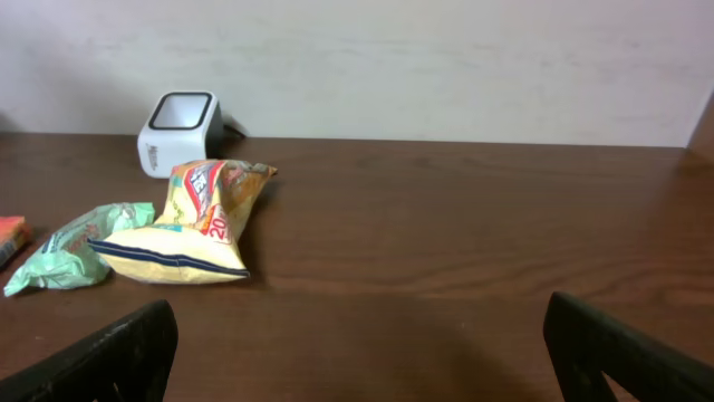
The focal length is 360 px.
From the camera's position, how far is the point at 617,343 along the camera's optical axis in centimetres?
7.0

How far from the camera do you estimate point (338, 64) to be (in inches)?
21.83

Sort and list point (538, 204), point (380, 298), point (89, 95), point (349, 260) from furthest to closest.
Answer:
point (89, 95)
point (538, 204)
point (349, 260)
point (380, 298)

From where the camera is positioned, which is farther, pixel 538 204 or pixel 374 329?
pixel 538 204

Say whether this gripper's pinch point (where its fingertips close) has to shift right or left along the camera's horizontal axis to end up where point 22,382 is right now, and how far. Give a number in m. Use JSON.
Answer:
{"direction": "left", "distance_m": 0.055}

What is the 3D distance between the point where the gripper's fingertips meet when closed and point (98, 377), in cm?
5.5

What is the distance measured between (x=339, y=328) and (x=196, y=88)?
470 mm

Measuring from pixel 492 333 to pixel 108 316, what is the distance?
31.1cm

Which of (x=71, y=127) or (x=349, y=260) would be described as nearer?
(x=349, y=260)

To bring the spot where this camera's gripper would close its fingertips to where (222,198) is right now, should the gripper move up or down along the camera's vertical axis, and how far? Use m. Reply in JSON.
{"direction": "up", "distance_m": 0.036}

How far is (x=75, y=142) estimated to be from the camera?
590 mm

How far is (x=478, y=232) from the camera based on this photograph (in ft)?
1.306

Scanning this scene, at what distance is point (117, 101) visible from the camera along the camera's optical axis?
59.1 centimetres

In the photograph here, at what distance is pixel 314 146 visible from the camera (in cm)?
58.6

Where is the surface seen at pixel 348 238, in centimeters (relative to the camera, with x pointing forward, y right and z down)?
(38.7, -0.5, 4.1)

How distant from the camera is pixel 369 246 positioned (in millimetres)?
377

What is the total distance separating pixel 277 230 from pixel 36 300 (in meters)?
0.215

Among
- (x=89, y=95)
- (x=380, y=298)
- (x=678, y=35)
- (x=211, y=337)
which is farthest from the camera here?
(x=89, y=95)

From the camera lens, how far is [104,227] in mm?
342

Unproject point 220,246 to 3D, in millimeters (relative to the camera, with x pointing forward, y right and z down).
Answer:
(288, -106, 37)

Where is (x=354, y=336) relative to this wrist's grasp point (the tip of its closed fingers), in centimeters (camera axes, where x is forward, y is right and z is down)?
(18.7, 0.1, 7.2)

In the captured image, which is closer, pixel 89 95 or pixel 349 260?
pixel 349 260

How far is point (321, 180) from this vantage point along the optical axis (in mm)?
492

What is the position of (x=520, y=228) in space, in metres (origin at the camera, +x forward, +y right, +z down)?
(0.405, 0.187, 0.032)

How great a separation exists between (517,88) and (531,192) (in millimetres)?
193

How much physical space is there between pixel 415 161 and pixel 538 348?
1.070 feet

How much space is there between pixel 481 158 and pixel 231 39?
0.420 m
